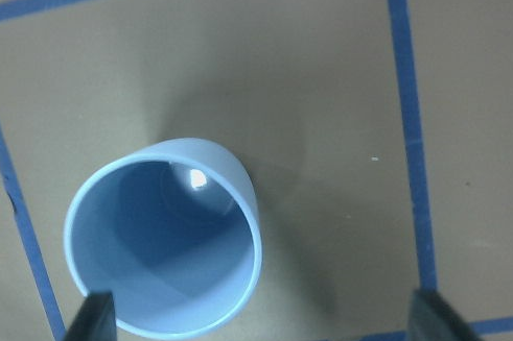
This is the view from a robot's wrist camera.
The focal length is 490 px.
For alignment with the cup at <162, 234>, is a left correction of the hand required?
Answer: yep
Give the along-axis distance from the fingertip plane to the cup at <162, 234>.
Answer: ~11cm
